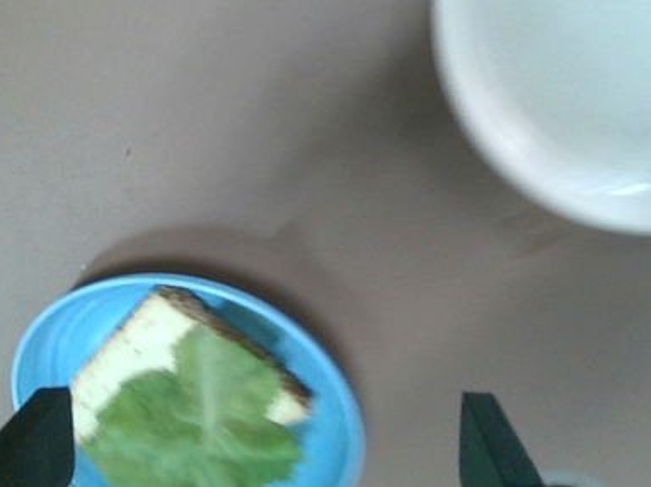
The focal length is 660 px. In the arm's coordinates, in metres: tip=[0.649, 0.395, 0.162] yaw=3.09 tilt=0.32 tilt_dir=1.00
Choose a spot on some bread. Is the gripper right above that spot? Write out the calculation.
Bread: at (144, 341)
Spot straight below the gripper: (346, 159)
Gap right in the picture ≈ -0.104 m
Gap up in the picture ≈ -0.100 m
Picture right, in the arm's axes = (cos(yaw), sin(yaw)) = (cos(3.09), sin(3.09)) = (-0.999, 0.052)
Picture up, in the arm's axes = (-sin(yaw), cos(yaw)) = (-0.052, -0.999)
Move = gap right × picture right + gap up × picture up = -0.104 × (-0.999, 0.052) + (-0.100) × (-0.052, -0.999) = (0.109, 0.094) m
New position = tip + move = (0.649, 0.395) + (0.109, 0.094) = (0.758, 0.489) m
Distance to move = √(0.109² + 0.094²) = 0.144 m
Lined up (within 0.02 m)? 0.144 ≥ 0.02, so no
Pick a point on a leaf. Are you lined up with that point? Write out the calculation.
Leaf: at (184, 445)
Spot straight below the gripper: (346, 159)
Gap right in the picture ≈ -0.083 m
Gap up in the picture ≈ -0.158 m
Picture right, in the arm's axes = (cos(yaw), sin(yaw)) = (cos(3.09), sin(3.09)) = (-0.999, 0.052)
Picture up, in the arm's axes = (-sin(yaw), cos(yaw)) = (-0.052, -0.999)
Move = gap right × picture right + gap up × picture up = -0.083 × (-0.999, 0.052) + (-0.158) × (-0.052, -0.999) = (0.091, 0.154) m
New position = tip + move = (0.649, 0.395) + (0.091, 0.154) = (0.740, 0.549) m
Distance to move = √(0.091² + 0.154²) = 0.179 m
Lined up (within 0.02 m)? 0.179 ≥ 0.02, so no
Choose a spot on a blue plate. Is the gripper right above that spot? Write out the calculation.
Blue plate: at (79, 324)
Spot straight below the gripper: (346, 159)
Gap right in the picture ≈ -0.143 m
Gap up in the picture ≈ -0.098 m
Picture right, in the arm's axes = (cos(yaw), sin(yaw)) = (cos(3.09), sin(3.09)) = (-0.999, 0.052)
Picture up, in the arm's axes = (-sin(yaw), cos(yaw)) = (-0.052, -0.999)
Move = gap right × picture right + gap up × picture up = -0.143 × (-0.999, 0.052) + (-0.098) × (-0.052, -0.999) = (0.148, 0.090) m
New position = tip + move = (0.649, 0.395) + (0.148, 0.090) = (0.797, 0.485) m
Distance to move = √(0.148² + 0.090²) = 0.173 m
Lined up (within 0.02 m)? 0.173 ≥ 0.02, so no
